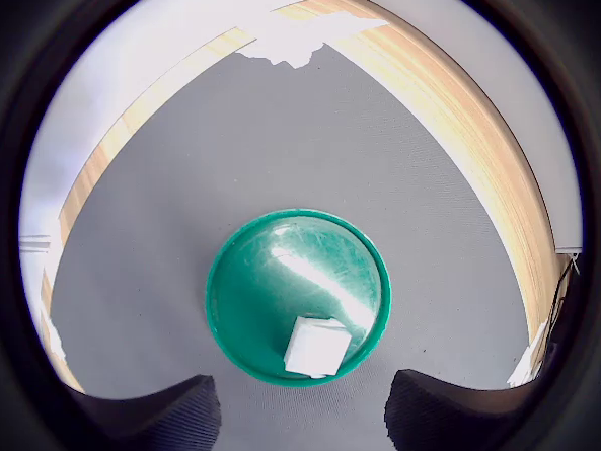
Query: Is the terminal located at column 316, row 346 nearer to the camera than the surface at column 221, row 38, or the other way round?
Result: the terminal located at column 316, row 346
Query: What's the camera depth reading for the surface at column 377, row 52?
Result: 146 millimeters
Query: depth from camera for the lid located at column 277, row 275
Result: 128 millimeters
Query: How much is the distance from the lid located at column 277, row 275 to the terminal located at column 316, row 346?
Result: 37 millimeters
